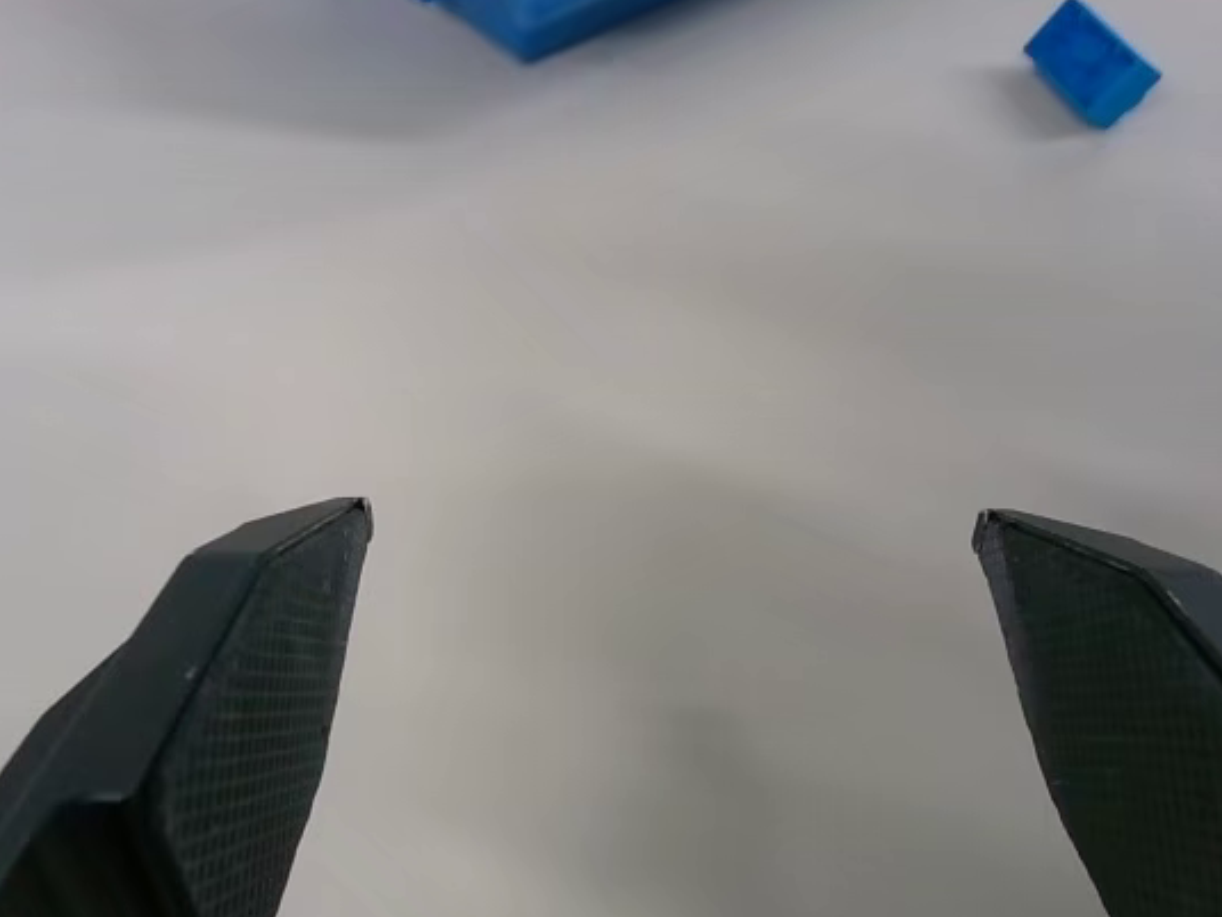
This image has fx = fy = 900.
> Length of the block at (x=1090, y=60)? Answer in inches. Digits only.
1.2
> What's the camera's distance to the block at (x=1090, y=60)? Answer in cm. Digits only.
20.9
